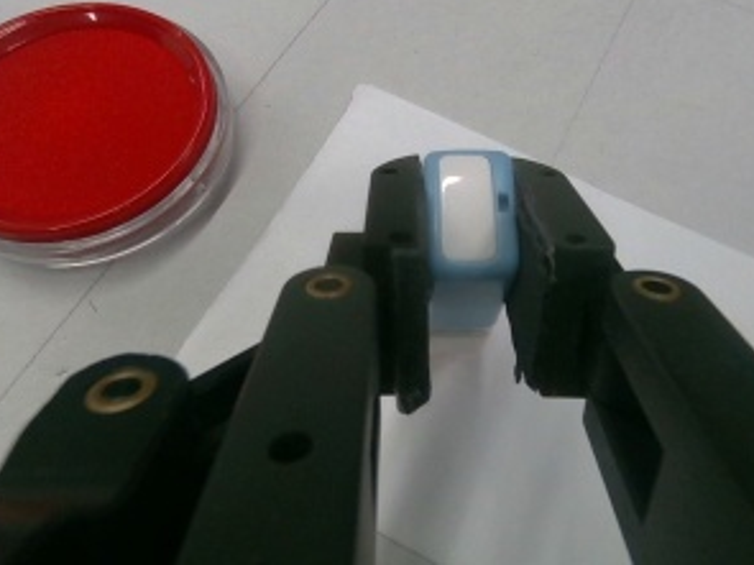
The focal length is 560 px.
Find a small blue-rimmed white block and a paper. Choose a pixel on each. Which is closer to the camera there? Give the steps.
Small blue-rimmed white block: pixel (466, 175), depth ≈ 10.5 cm
Paper: pixel (494, 497), depth ≈ 12.8 cm
Comparison: 10.5 < 12.8
Closer to the camera: small blue-rimmed white block
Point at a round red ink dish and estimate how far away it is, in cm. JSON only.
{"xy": [72, 134], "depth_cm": 14.6}
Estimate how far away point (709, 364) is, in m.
0.064
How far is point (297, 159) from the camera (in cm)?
16.1
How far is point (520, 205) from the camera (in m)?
0.101
